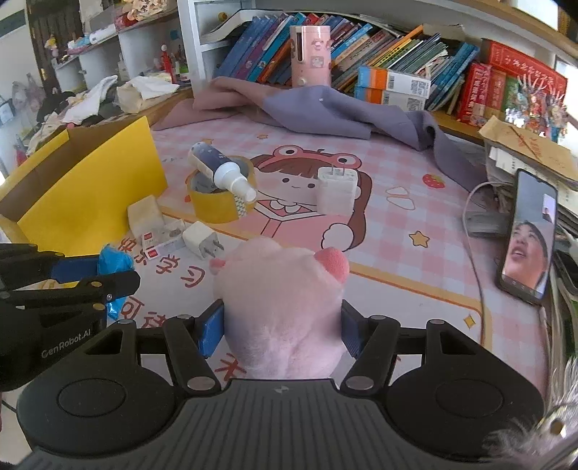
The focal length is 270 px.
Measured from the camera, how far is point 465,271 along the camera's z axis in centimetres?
24.3

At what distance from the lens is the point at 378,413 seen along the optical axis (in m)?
0.04

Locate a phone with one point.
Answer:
(529, 235)

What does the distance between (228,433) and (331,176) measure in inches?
10.70

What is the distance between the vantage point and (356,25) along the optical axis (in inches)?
16.23

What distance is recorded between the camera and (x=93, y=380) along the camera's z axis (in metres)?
0.05

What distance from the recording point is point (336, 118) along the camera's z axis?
0.44 meters

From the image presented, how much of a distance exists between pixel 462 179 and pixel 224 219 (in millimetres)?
365

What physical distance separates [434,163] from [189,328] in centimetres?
44.9

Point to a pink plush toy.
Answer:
(281,300)

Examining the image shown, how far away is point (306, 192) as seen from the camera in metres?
0.35

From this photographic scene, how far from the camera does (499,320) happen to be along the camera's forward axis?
197mm

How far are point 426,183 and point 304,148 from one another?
0.672ft

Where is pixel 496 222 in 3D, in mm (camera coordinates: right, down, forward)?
(283, -24, 267)

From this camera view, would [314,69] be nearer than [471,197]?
No

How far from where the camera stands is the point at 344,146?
0.43 meters

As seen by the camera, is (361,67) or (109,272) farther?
(361,67)

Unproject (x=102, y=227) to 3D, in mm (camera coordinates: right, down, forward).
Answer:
(-212, -15, 273)
